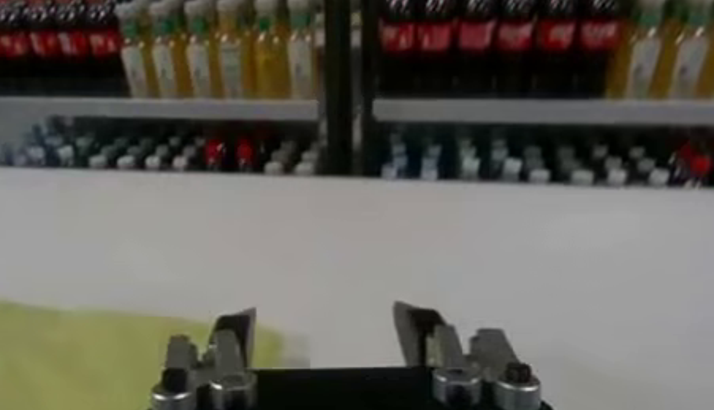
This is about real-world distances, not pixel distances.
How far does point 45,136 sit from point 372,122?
85.6 cm

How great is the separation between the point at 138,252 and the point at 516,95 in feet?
2.568

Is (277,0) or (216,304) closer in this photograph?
(216,304)

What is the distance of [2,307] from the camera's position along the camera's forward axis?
1.216 ft

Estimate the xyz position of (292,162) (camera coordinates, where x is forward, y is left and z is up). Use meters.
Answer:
(1.185, 0.150, 0.096)

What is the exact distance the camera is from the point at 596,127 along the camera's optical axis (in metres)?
1.222

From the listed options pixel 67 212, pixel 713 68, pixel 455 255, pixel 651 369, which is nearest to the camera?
pixel 651 369

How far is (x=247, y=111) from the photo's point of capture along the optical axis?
105.1 cm

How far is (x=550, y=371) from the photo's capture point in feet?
1.078

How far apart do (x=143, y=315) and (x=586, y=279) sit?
0.330 m

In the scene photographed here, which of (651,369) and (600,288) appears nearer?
(651,369)

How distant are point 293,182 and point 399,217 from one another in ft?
0.425

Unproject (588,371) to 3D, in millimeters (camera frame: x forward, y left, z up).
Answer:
(329, -140, -101)

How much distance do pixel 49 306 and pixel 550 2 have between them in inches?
35.65

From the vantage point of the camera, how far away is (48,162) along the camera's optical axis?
1.190 metres

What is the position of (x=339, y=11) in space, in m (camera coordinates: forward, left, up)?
(0.865, 0.031, 0.317)

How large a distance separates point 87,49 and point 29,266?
0.796m

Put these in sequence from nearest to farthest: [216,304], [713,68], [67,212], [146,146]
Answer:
1. [216,304]
2. [67,212]
3. [713,68]
4. [146,146]

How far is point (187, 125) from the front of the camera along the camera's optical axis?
1326 millimetres

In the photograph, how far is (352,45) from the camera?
2.955 ft

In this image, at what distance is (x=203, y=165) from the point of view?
1.168 meters

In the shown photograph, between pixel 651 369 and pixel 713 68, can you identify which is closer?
pixel 651 369

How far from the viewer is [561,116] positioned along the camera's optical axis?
0.983 m
